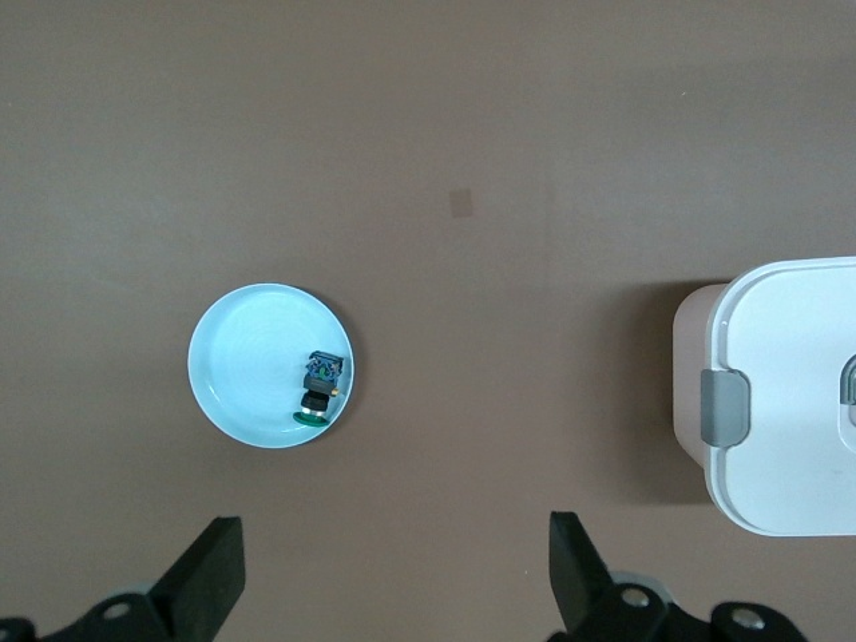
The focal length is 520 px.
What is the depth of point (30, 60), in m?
0.559
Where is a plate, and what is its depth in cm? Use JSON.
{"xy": [254, 341], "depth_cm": 58.3}
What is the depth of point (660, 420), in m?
0.587
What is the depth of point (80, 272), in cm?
58.2
